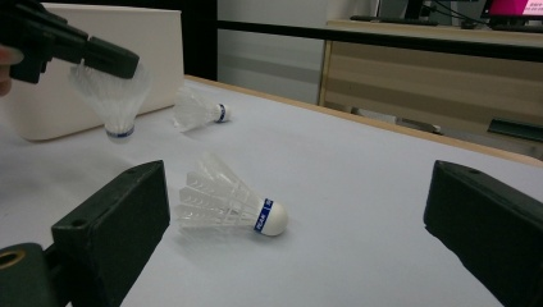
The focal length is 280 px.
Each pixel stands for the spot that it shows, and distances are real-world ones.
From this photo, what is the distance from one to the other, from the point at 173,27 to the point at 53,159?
0.246 meters

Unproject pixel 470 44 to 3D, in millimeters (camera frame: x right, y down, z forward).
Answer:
(633, -346, 875)

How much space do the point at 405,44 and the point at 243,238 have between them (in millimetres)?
1005

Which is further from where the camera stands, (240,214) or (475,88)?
(475,88)

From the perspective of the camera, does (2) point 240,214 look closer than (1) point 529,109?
Yes

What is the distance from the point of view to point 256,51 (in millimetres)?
1659

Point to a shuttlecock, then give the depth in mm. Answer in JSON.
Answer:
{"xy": [114, 96], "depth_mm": 250}

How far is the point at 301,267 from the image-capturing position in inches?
7.44

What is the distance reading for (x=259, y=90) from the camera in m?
1.755

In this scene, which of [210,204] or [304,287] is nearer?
[304,287]

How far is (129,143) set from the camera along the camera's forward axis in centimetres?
34.4

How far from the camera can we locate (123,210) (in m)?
0.070

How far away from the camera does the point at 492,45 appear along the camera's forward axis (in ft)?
2.781

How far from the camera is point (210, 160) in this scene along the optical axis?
0.220 m

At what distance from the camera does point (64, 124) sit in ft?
1.121

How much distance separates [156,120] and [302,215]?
0.935 feet

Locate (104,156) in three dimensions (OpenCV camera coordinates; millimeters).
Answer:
(-188, 4, 313)

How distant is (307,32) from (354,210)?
1081 mm
